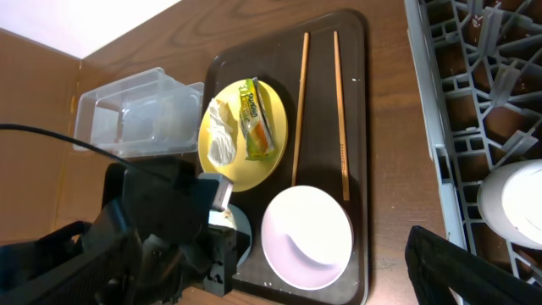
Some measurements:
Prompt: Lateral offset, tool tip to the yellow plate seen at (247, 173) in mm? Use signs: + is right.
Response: -35

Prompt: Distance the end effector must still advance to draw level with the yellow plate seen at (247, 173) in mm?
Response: 314

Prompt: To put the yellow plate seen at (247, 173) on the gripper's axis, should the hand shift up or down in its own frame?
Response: down

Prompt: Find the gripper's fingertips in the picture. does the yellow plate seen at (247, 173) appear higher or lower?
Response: higher

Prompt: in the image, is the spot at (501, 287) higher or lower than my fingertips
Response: lower

